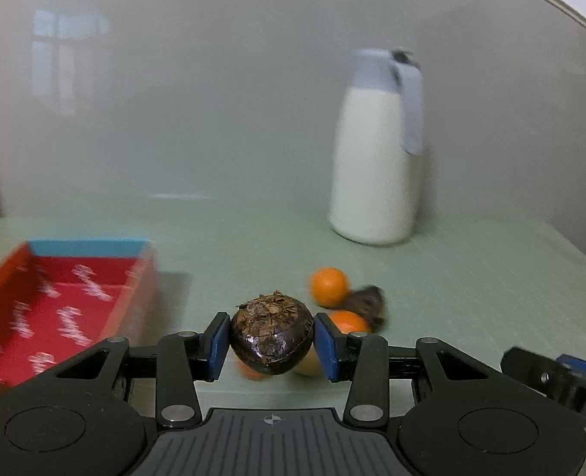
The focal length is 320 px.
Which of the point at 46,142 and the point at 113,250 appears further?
the point at 46,142

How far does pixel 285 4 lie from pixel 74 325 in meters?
0.522

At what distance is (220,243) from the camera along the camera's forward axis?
430mm

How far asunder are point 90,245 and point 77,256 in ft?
0.082

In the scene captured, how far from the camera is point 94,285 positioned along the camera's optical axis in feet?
1.008

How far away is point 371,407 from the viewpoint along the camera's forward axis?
0.208 ft

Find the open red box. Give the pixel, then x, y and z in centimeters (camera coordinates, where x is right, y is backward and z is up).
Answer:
[49,303], at (-26.2, -26.8, -7.0)

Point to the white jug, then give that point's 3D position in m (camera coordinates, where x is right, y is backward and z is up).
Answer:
[375,170], at (0.107, -0.399, 0.087)

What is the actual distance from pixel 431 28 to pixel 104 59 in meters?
0.563

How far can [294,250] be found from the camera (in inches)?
16.64

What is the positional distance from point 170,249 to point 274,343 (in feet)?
1.058

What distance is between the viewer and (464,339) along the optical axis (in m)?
0.274

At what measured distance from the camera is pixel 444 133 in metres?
0.509

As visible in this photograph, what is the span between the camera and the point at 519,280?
1.225ft

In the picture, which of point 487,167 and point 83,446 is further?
point 487,167

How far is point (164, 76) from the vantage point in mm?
443

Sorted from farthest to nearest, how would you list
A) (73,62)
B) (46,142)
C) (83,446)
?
(46,142)
(73,62)
(83,446)

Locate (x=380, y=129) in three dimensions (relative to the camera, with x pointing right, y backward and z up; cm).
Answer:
(11.1, -37.8, 13.6)

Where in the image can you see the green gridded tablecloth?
[466, 290]

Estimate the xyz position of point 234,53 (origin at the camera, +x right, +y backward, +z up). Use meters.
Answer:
(-0.087, -0.438, 0.290)
